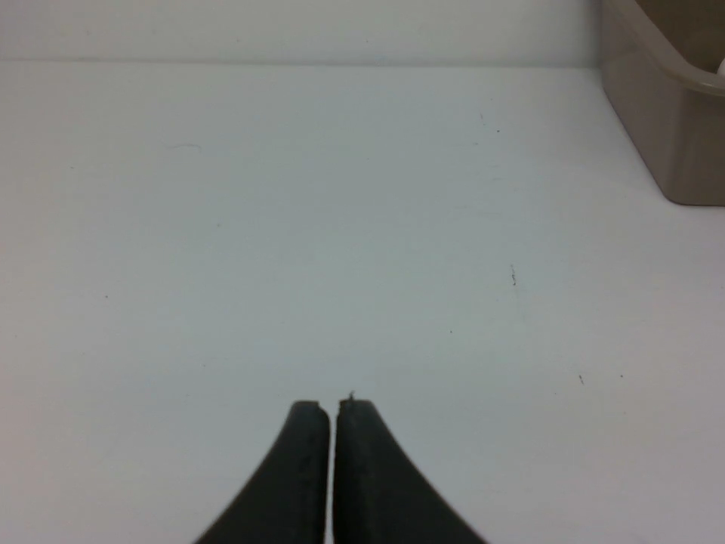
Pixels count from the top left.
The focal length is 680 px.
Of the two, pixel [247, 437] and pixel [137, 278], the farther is pixel [137, 278].
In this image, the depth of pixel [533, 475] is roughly 271 mm.
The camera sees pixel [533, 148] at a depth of 465 mm.
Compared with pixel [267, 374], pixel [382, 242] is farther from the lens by 78 mm.
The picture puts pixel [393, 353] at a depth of 316 mm.
